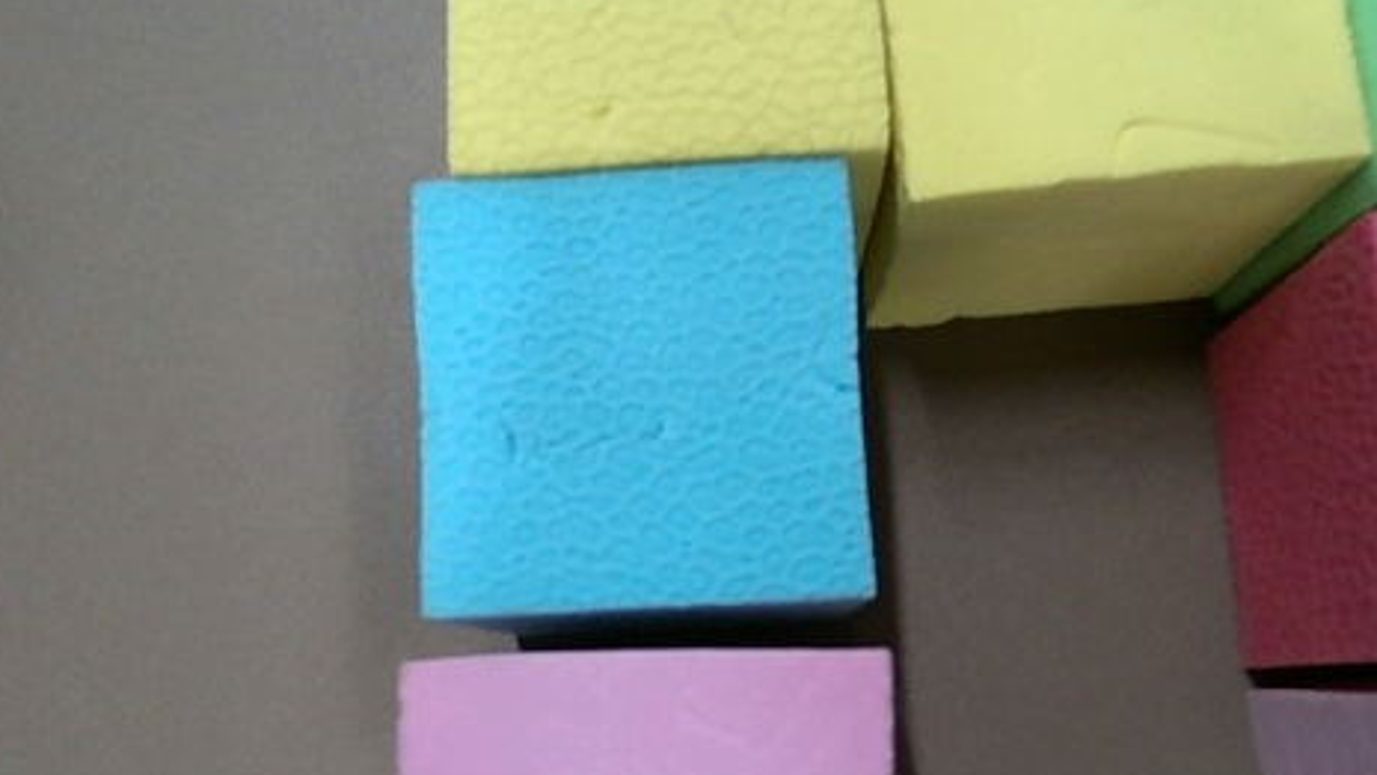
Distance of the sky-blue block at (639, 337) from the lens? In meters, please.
0.150m

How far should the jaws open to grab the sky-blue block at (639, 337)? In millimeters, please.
57mm

